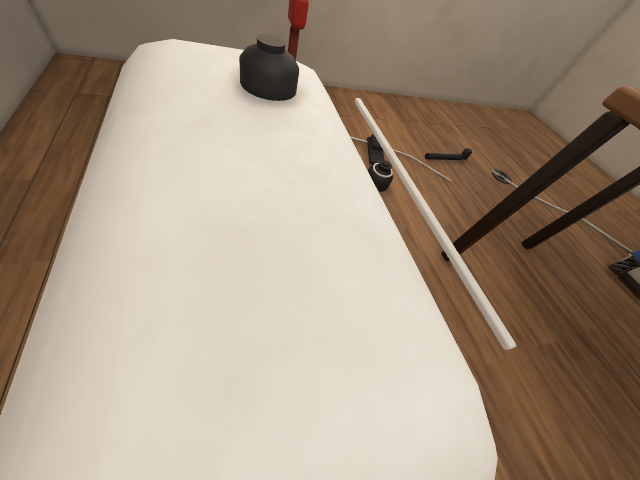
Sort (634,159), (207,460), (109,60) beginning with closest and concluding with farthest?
(207,460), (109,60), (634,159)

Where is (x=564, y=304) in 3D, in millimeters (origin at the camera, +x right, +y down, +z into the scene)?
(1163, 307, 1173)

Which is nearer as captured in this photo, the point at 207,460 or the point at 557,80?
the point at 207,460

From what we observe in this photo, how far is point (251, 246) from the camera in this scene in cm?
31.0

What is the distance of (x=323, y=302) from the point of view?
0.948 ft

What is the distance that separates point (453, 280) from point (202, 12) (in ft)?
6.554

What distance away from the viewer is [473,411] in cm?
27.3

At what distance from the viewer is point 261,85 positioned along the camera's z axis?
0.496m

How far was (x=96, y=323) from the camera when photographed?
234 mm

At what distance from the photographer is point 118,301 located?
24.5cm

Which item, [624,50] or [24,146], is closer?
[24,146]

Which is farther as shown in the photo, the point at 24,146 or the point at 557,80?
the point at 557,80

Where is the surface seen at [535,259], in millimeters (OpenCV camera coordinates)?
(1147, 104, 1312)

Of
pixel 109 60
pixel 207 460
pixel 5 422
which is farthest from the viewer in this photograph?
pixel 109 60

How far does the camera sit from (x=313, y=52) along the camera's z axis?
173.6 centimetres

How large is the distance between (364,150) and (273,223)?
1363 millimetres

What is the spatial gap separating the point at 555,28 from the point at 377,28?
62.78 inches

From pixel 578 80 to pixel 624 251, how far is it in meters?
1.831

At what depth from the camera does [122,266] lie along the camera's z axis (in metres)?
0.265

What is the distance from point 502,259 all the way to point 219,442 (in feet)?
4.797

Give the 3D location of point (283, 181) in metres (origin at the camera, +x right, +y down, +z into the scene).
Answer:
(-0.058, -0.092, 0.389)

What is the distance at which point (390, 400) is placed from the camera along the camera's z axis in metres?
0.246

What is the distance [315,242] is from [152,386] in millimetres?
222
